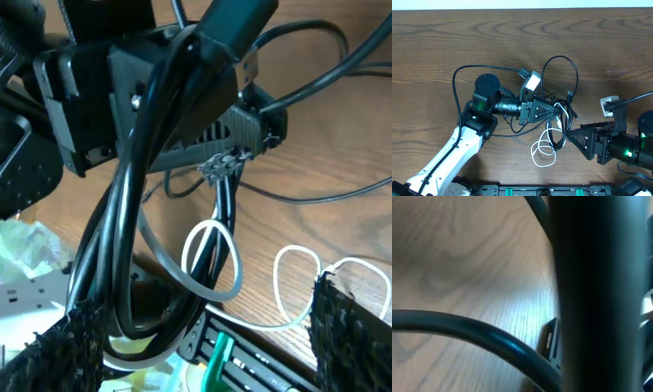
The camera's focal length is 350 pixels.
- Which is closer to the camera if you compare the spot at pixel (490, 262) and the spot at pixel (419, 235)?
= spot at pixel (419, 235)
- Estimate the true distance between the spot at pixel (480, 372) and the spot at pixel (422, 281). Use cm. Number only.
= 12.9
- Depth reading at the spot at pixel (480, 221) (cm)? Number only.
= 63.0
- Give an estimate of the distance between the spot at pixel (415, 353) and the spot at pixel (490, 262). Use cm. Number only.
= 22.4
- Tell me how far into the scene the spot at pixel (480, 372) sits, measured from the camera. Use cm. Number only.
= 45.4
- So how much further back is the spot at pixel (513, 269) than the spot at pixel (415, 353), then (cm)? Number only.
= 22.0
